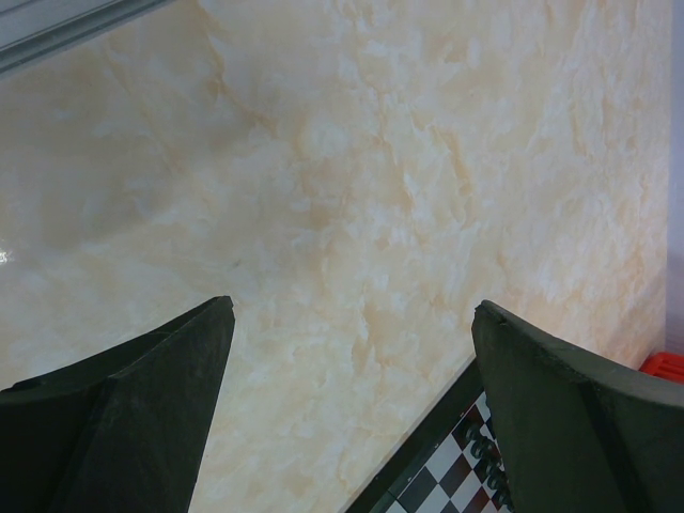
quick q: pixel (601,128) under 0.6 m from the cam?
yes
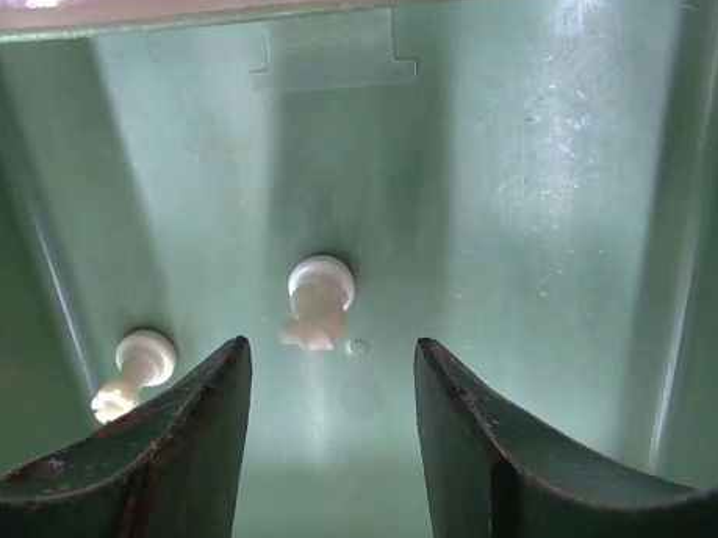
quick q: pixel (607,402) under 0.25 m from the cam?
yes
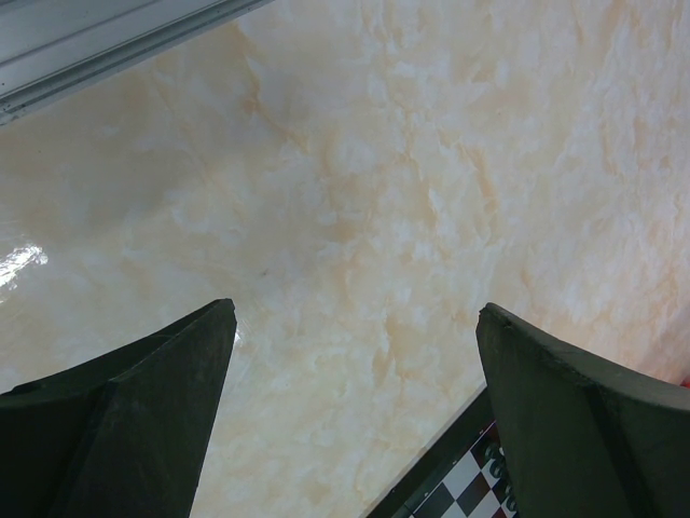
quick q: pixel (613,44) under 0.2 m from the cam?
no
